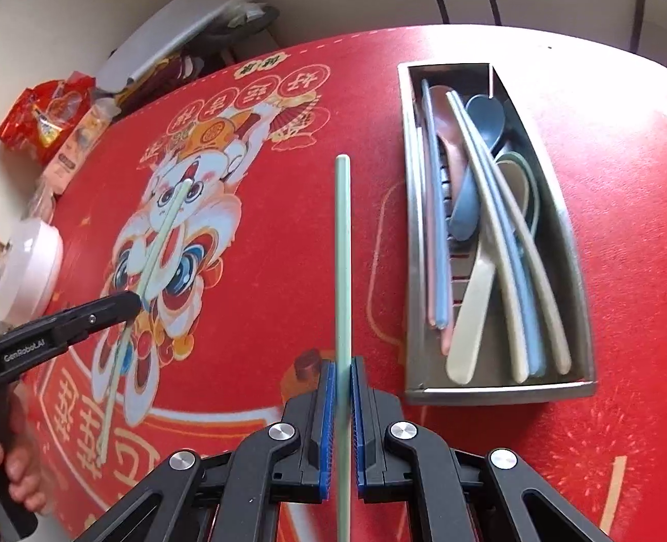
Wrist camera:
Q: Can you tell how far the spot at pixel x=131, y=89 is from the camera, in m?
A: 0.638 m.
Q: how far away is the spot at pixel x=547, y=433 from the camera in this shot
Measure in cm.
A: The spot at pixel x=547, y=433 sits about 13.2 cm away.
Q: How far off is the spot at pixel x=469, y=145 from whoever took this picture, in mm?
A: Depth: 196 mm.
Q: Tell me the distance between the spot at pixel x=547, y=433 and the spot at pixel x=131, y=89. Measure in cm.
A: Roughly 103.9 cm.
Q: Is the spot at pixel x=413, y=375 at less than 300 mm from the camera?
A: Yes.
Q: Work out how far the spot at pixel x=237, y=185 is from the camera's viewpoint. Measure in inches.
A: 11.9 in from the camera.
